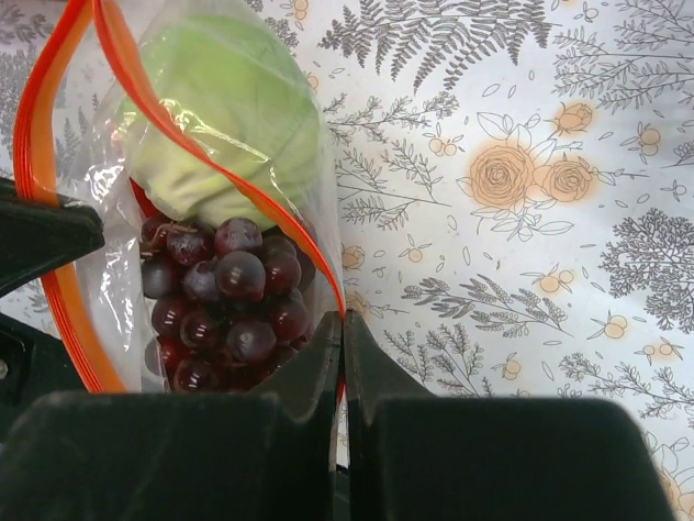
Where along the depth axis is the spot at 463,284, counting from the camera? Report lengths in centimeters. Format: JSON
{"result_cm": 29.4}
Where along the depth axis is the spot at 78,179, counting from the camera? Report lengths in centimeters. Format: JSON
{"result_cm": 17.4}
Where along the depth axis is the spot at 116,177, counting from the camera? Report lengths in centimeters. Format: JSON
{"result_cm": 17.5}
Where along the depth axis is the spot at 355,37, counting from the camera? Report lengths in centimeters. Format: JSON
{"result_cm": 31.2}
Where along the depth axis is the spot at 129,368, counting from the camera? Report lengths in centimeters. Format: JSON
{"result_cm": 17.0}
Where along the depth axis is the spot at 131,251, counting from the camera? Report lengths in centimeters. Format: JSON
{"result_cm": 17.7}
